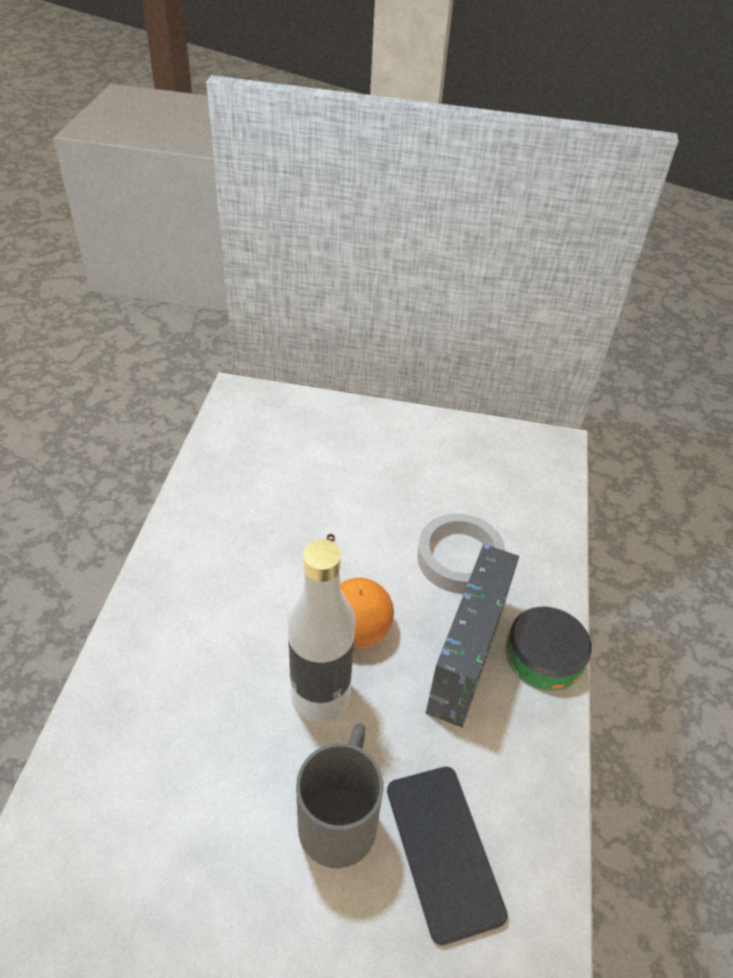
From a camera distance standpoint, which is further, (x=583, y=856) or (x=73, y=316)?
(x=73, y=316)

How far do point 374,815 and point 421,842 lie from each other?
0.299 feet

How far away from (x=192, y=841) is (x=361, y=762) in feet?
0.555

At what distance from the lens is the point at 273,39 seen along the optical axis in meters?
3.954

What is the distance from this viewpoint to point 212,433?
41.39 inches

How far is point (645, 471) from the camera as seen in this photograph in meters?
2.205

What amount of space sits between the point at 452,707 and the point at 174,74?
256.2cm

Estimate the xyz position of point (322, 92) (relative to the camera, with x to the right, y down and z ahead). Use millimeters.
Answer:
(-52, -464, 929)

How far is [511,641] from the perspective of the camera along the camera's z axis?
81.9 cm

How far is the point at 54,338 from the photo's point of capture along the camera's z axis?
2.476 meters

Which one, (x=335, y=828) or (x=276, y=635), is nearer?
(x=335, y=828)

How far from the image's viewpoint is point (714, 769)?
1.627 meters

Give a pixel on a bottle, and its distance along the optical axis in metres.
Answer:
(321, 637), 0.675 metres

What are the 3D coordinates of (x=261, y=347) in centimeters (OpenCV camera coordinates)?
(-15.9, -21.5, 120.6)

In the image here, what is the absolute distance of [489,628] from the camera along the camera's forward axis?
75.3 centimetres

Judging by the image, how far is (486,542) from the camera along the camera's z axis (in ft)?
3.076

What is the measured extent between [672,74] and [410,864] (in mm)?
3349

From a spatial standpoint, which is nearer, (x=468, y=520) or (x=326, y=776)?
(x=326, y=776)
